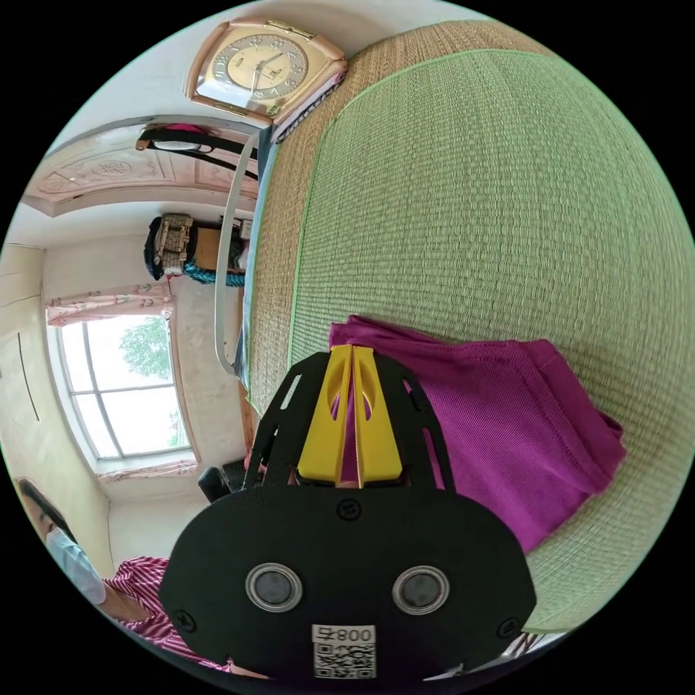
[request] what is distance of the spot at (349, 234) to the camera
a: 737mm
b: 1514mm
c: 174mm
d: 358mm
[reply] c: 174mm
[request] What's the distance from my viewpoint to the spot at (213, 263)?
a: 1731mm
b: 1188mm
[reply] b: 1188mm
[request] The spot at (393, 212) and the spot at (515, 337): which is further from the camera?
a: the spot at (393, 212)
b: the spot at (515, 337)
[reply] a: the spot at (393, 212)
[request] between the spot at (375, 309) and the spot at (476, 307) which is further from camera
a: the spot at (476, 307)
b: the spot at (375, 309)
[reply] b: the spot at (375, 309)
[request] How far away from the viewer does the spot at (428, 423) sit?
a: 74mm
b: 122mm
[reply] a: 74mm
[request] Please give distance of the spot at (213, 263) from the spot at (349, 234).
a: 868mm
b: 2561mm
c: 1491mm
[reply] c: 1491mm
